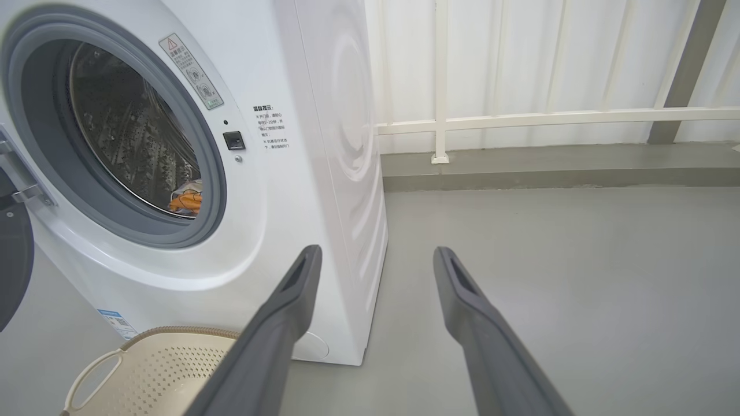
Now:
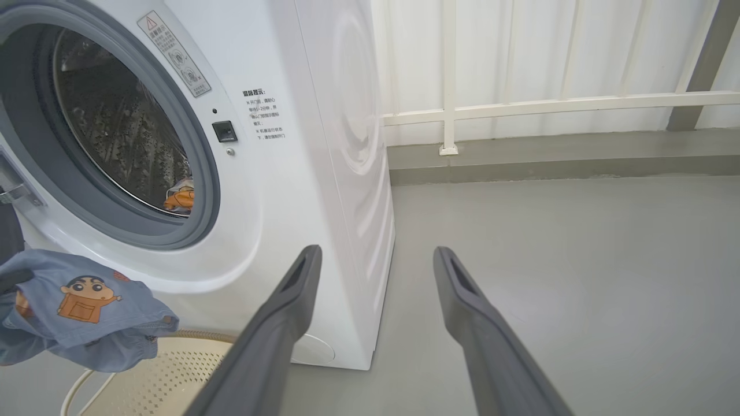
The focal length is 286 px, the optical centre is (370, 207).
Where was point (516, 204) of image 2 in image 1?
[503, 211]
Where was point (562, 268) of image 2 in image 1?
[545, 272]
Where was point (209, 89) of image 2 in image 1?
[222, 103]
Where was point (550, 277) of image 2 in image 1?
[532, 280]
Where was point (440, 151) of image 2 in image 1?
[432, 160]
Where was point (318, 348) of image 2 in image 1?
[313, 344]
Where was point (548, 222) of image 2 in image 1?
[533, 229]
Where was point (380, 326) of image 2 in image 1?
[372, 326]
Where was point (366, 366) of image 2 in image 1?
[358, 362]
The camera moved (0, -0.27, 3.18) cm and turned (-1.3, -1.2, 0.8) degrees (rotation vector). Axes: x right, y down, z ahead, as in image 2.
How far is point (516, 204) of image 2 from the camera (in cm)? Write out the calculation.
Same point in image 1: (503, 211)
Lens distortion: small
With the camera's turn undone = (503, 211) rotated by (1.3, 1.2, -0.8) degrees = (510, 203)
Parallax in x = 510 - 516 = -6 px, too small to triangulate
Estimated depth ~ 78.9 cm
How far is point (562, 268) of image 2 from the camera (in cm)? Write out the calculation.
Same point in image 1: (545, 272)
Lens distortion: small
With the camera's turn undone = (545, 272) rotated by (1.3, 1.2, -0.8) degrees = (553, 264)
Parallax in x = 553 - 562 = -9 px, too small to triangulate
Estimated depth ~ 58.6 cm
